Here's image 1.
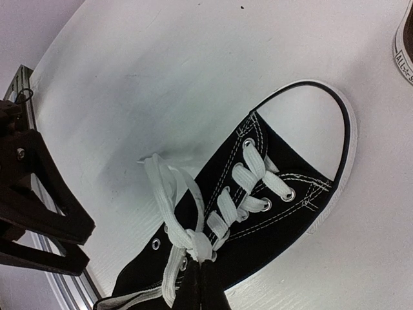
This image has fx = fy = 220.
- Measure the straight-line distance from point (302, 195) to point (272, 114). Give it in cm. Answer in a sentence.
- The segment joining point (302, 195) and point (272, 114) has a length of 5.4 cm.
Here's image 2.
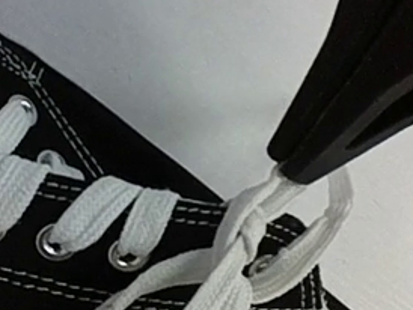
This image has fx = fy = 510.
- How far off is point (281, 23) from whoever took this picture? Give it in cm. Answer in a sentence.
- Measured from the camera, point (281, 23) is 26.6 cm away.
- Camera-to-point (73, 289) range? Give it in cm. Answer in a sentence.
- Point (73, 289) lies at roughly 11.2 cm from the camera.
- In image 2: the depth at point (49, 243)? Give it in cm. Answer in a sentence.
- Point (49, 243) appears at a camera distance of 10.8 cm.
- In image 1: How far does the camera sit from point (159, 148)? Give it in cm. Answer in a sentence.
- Measured from the camera, point (159, 148) is 21.4 cm away.
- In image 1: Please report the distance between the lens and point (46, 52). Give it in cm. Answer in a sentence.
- The distance from the camera to point (46, 52) is 40.8 cm.
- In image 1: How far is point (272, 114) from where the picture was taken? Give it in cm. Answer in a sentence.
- From where the picture was taken, point (272, 114) is about 13.5 cm away.
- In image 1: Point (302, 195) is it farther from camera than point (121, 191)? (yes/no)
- No.
